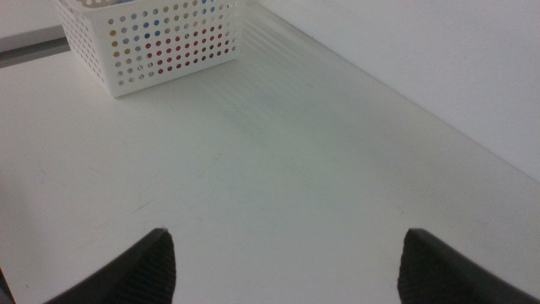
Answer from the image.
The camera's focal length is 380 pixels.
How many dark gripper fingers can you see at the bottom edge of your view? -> Two
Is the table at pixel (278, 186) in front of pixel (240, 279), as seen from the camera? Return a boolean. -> False
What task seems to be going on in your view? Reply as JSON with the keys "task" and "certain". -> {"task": "unclear; possibly moving items into or out of a basket", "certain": false}
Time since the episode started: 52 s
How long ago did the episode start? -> The episode started 52 seconds ago.
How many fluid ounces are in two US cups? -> 16 fluid ounces
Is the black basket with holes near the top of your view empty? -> The basket is white, and it isn't empty.
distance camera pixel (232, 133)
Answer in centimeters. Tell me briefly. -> The camera is 56.1 centimeters from pixel (232, 133).
